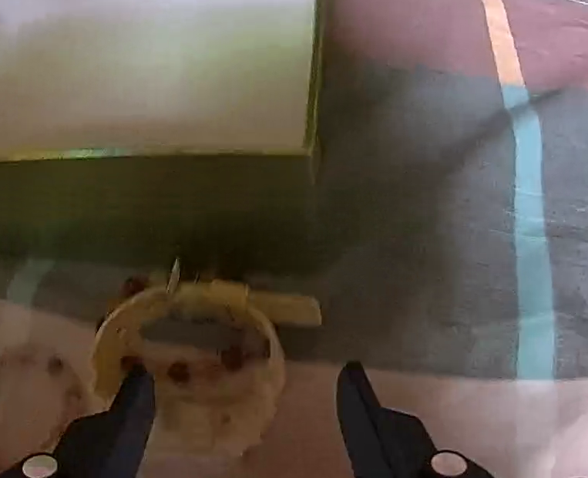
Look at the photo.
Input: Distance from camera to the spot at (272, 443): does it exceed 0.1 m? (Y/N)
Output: Y
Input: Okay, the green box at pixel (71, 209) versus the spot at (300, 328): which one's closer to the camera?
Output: green box at pixel (71, 209)
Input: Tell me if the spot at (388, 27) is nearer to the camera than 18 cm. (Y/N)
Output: N
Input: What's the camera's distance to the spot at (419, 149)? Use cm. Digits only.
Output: 20.6
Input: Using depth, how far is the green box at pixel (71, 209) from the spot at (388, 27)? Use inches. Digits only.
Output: 7.9
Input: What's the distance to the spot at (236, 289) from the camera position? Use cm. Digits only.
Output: 15.5
